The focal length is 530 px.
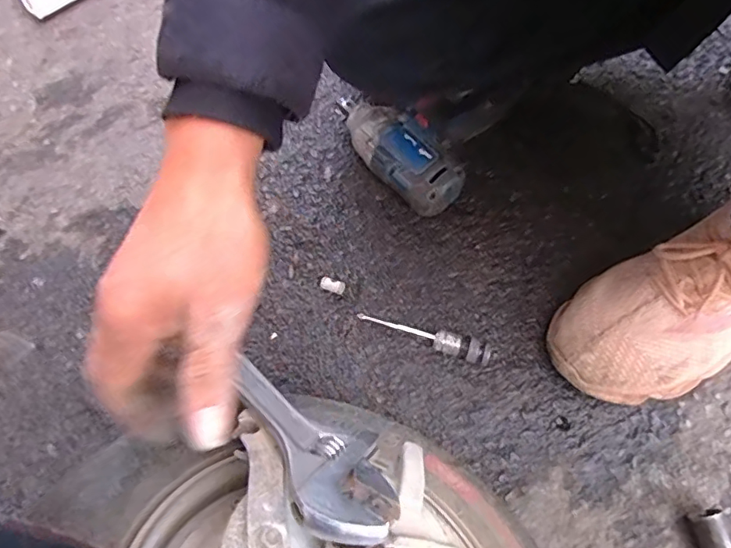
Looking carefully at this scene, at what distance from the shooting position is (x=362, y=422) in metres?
0.411

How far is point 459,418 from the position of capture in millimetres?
478

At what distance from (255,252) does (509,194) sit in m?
0.347

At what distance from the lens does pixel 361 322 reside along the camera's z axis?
1.658 ft

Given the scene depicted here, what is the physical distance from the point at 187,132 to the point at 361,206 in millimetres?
299

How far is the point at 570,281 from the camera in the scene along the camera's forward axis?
1.672ft

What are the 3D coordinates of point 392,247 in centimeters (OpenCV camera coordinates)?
(2.7, -2.7, 52.7)

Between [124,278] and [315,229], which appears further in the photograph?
[315,229]

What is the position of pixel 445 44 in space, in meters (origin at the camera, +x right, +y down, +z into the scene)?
(0.060, -0.173, 0.402)

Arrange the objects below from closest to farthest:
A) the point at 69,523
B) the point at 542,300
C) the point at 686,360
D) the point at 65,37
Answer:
1. the point at 69,523
2. the point at 686,360
3. the point at 542,300
4. the point at 65,37

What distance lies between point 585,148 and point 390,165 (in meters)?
0.213

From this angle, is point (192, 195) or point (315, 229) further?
point (315, 229)

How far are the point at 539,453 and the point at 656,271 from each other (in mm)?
184

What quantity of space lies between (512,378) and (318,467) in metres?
0.267

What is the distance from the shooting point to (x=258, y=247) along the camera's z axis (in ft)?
0.875

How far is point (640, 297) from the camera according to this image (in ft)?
1.445

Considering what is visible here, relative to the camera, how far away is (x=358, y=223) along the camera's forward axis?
1.764ft

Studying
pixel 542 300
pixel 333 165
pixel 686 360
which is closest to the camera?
pixel 686 360

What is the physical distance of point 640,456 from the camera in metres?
0.461

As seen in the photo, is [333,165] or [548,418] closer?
[548,418]

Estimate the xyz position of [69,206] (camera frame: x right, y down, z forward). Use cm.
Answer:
(-30.7, -7.0, 55.4)

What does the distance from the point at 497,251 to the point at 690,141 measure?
23.6cm

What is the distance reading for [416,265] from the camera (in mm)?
521
